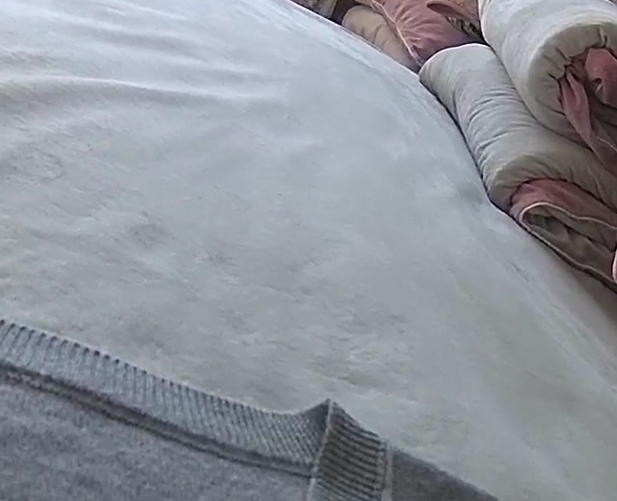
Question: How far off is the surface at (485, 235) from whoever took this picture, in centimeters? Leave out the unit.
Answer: 58.4

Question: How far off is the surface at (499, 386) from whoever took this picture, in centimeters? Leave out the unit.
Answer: 35.6

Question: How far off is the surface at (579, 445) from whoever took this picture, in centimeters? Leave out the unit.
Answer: 35.5

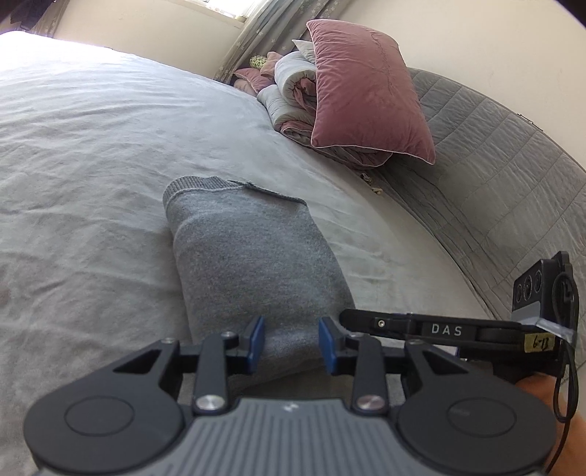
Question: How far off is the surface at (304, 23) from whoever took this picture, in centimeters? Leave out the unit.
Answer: 167.0

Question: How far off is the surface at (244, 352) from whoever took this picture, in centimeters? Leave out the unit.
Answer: 10.2

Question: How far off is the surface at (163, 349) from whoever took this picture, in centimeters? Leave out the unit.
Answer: 8.6

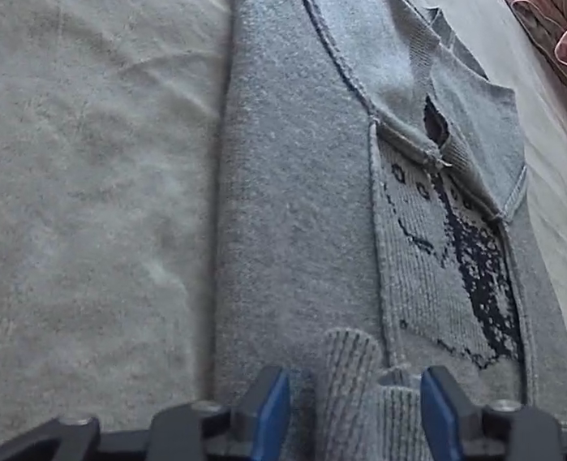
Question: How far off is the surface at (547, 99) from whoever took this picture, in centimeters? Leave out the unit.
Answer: 77.9

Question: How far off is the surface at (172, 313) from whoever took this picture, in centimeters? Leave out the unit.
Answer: 16.3

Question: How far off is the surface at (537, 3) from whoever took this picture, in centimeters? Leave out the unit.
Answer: 94.5

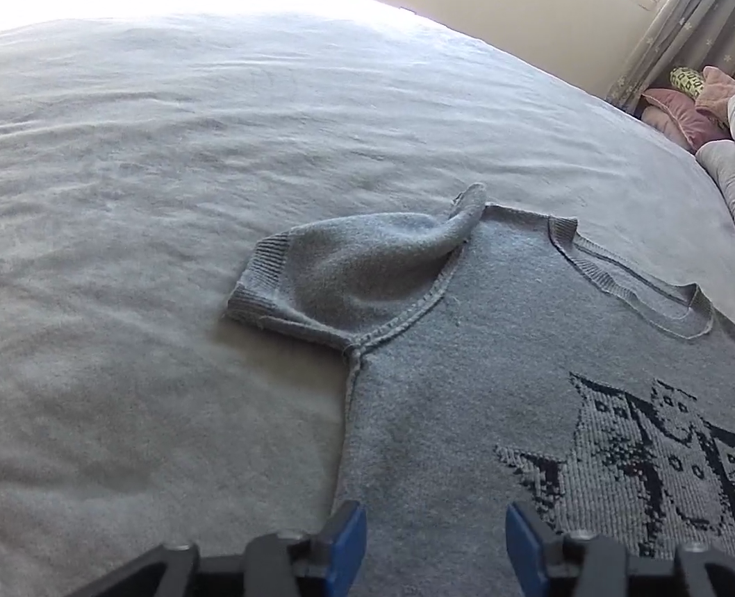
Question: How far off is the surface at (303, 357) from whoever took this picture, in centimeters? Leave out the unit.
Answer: 23.9

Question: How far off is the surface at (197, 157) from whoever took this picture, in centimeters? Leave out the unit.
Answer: 35.2

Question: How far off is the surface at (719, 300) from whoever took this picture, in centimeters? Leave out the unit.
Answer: 48.6

